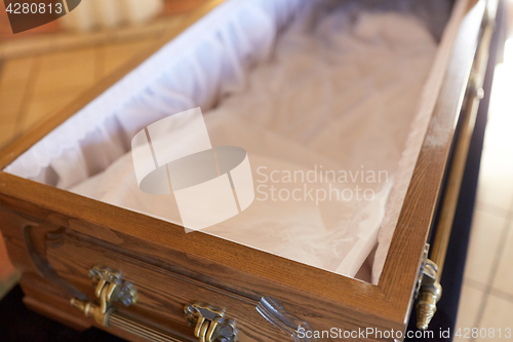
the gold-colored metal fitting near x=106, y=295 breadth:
7.9 cm
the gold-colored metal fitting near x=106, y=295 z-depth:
86.5 cm
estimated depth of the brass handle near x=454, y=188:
119.0 cm
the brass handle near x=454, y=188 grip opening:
2.5 cm
